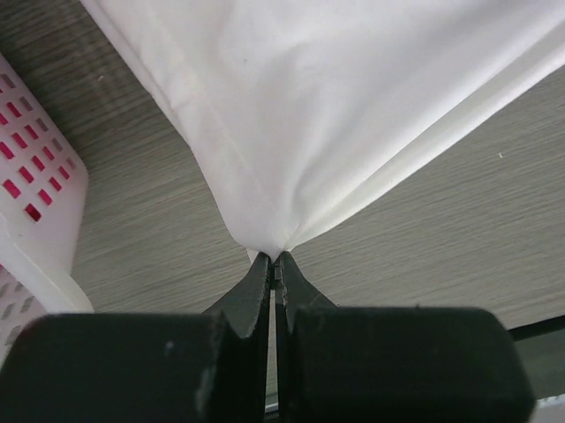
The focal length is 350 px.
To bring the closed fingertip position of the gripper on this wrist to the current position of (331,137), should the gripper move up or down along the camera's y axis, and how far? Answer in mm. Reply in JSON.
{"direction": "up", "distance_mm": 57}

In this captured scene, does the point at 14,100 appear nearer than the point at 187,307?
Yes

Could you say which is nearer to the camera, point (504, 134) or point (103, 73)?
point (103, 73)

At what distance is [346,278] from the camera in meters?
0.254

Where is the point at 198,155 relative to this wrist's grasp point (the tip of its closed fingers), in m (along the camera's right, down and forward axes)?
(-0.041, -0.049, 0.032)

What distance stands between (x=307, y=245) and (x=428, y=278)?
9.8 cm

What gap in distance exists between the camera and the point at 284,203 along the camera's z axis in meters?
0.184

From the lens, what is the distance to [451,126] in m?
0.178

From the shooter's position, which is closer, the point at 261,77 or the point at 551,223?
the point at 261,77

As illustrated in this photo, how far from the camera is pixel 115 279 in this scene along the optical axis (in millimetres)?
242

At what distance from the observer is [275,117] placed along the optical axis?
174mm

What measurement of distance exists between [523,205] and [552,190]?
18mm

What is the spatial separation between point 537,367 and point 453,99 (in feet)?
0.971

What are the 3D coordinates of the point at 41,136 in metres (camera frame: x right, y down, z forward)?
(-0.109, -0.035, 0.155)

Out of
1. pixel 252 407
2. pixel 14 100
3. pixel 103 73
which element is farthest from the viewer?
pixel 103 73

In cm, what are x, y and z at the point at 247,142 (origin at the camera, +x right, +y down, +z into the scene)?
(-1.9, -3.7, 18.0)

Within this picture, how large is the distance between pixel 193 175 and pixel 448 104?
14.2cm

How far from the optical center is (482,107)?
0.575 feet

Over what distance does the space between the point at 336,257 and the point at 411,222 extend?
0.182ft

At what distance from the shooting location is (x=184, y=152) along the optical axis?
0.195 m

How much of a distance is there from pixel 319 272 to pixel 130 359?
0.223 metres

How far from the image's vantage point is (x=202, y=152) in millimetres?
180

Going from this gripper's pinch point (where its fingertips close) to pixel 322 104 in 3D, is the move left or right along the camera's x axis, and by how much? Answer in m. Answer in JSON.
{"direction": "right", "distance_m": 0.023}

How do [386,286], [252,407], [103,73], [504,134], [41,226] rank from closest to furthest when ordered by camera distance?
[252,407]
[41,226]
[103,73]
[504,134]
[386,286]

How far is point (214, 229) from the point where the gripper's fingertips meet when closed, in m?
0.086

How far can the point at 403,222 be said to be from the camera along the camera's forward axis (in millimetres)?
229

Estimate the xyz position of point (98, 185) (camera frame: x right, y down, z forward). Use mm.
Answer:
(-109, -16, 203)
